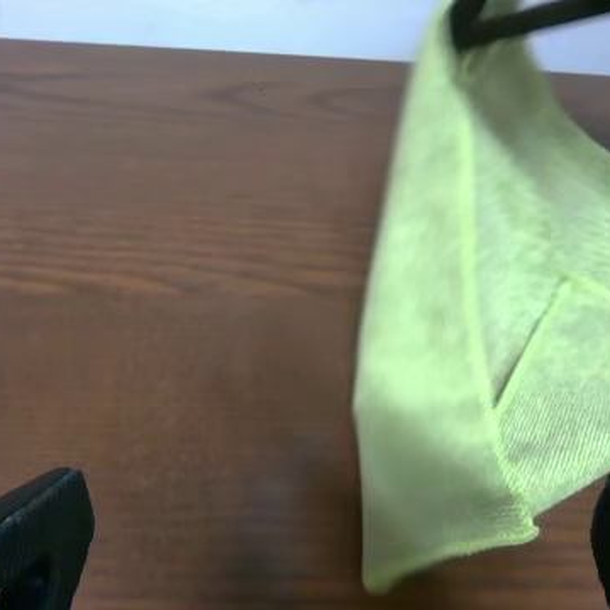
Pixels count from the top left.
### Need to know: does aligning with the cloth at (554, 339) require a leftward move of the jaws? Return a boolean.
false

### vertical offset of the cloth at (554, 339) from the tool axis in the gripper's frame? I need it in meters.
0.077 meters down

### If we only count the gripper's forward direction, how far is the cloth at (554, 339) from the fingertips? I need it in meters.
0.191 meters

